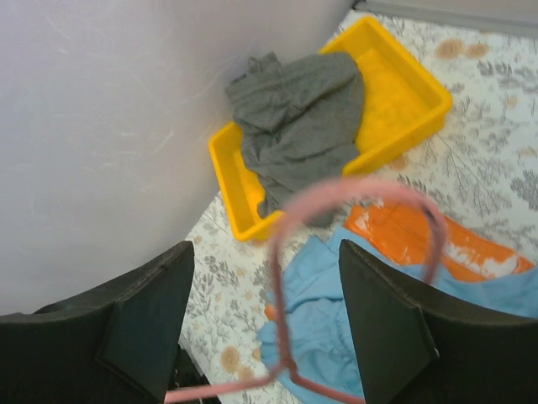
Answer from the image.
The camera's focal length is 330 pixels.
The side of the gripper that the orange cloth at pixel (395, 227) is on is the right.
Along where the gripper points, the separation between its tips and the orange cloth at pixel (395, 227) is 0.173 m.
